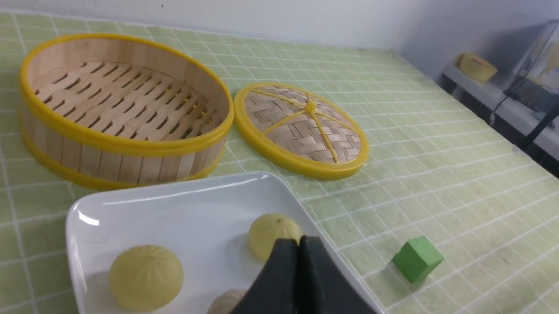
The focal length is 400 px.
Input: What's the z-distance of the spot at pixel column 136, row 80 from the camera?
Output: Around 0.523 meters.
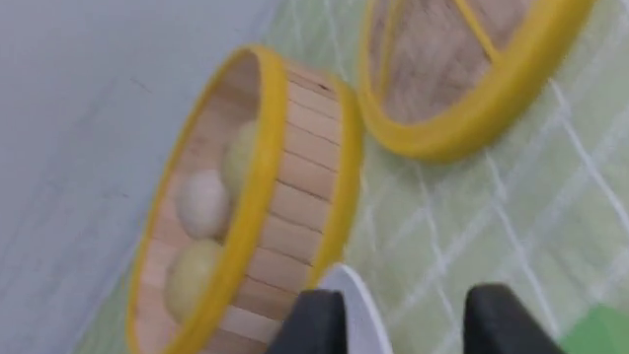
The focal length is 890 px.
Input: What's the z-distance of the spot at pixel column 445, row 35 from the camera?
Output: Around 0.433 meters.
